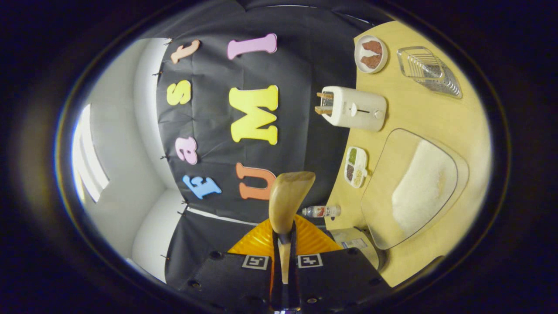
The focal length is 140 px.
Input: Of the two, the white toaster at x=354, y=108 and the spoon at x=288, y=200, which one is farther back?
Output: The white toaster.
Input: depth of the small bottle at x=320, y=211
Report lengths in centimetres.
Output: 58.7 centimetres.
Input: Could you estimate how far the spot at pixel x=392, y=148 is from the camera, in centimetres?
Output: 30.6 centimetres.
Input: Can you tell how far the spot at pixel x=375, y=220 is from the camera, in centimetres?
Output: 32.5 centimetres.
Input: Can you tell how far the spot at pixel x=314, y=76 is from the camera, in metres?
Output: 0.574 metres.
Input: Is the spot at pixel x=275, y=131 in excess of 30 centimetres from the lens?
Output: Yep.
